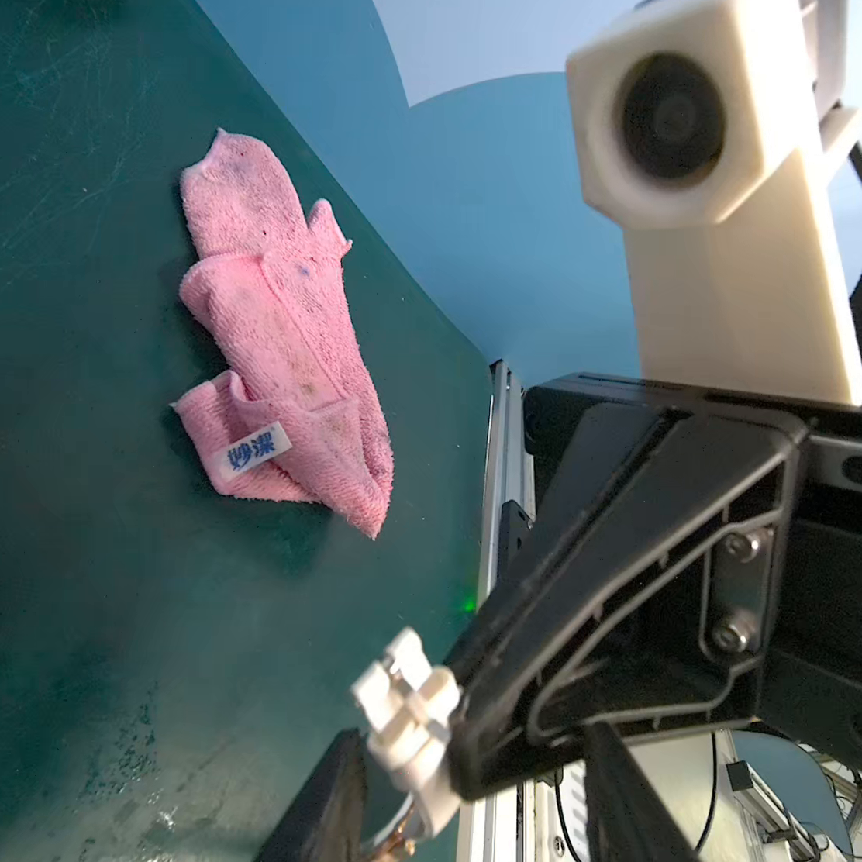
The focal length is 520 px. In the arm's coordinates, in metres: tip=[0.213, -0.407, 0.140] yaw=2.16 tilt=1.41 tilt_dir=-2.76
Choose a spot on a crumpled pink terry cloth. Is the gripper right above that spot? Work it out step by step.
Crumpled pink terry cloth: pixel (280, 334)
Where the gripper would land: (476, 734)
Offset right in the image ≈ -0.029 m
Offset up in the image ≈ 0.206 m
Image right, in the arm's axes = (cos(yaw), sin(yaw)) = (cos(2.16), sin(2.16)) = (-0.556, 0.831)
Image up, in the arm's axes = (-sin(yaw), cos(yaw)) = (-0.831, -0.556)
Move = offset right × image right + offset up × image up = -0.029 × (-0.556, 0.831) + 0.206 × (-0.831, -0.556) = (-0.155, -0.139) m
New position = tip + move = (0.213, -0.407) + (-0.155, -0.139) = (0.058, -0.546) m
Distance to move = √((-0.155)² + (-0.139)²) = 0.208 m
Lined up (within 0.02 m)? 0.208 ≥ 0.02, so no
